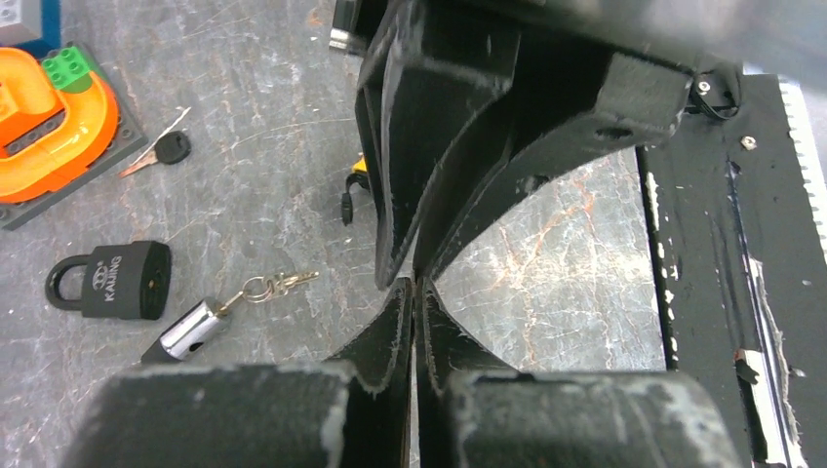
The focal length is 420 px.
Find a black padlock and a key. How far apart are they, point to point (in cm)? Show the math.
Black padlock: pixel (125, 288), depth ~ 29.0 cm
Key: pixel (171, 151), depth ~ 34.3 cm
Gap across the image ~ 10.5 cm
Depth gap = 34.3 - 29.0 = 5.3 cm
Distance = sqrt(gap across the image**2 + depth gap**2) = sqrt(10.5**2 + 5.3**2) = 11.8 cm
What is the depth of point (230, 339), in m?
0.305
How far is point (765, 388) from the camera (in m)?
0.278
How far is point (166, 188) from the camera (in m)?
0.341
